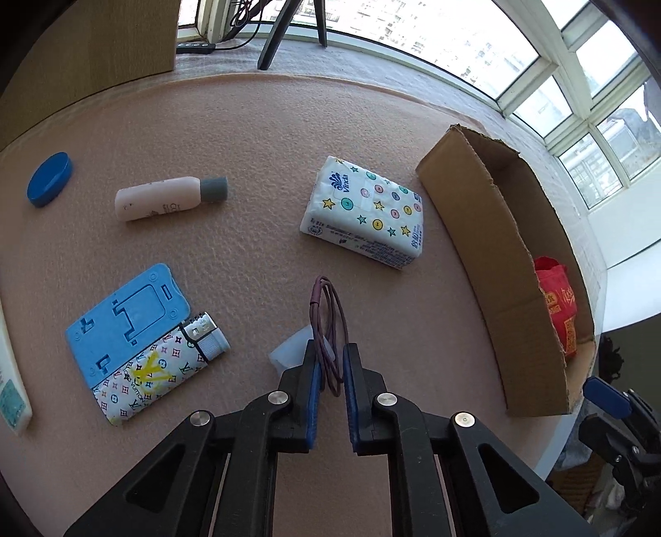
Out of pixel (189, 434) and pixel (383, 352), closest to the camera is pixel (189, 434).
The image puts pixel (333, 474) at a depth of 112 millimeters.
The camera's distance to pixel (280, 185) comes out to 164 millimeters.
